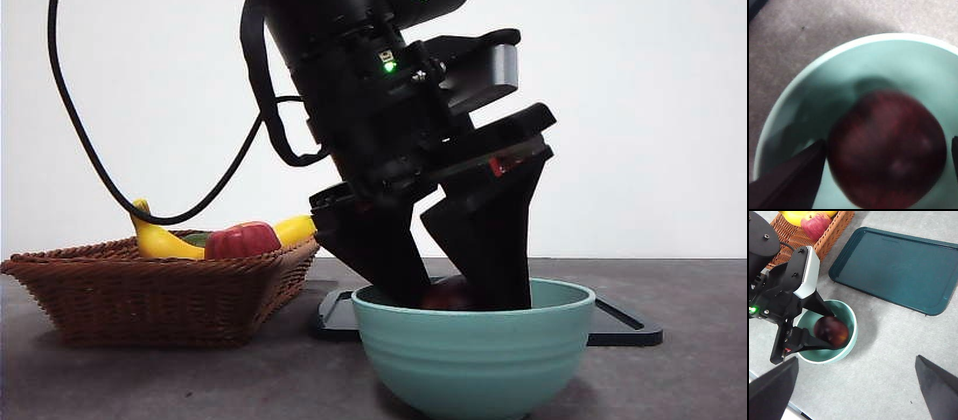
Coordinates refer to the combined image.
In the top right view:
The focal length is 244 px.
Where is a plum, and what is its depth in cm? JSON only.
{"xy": [889, 153], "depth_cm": 9.8}
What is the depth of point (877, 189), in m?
0.099
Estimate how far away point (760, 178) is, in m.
0.085
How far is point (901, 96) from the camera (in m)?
0.114
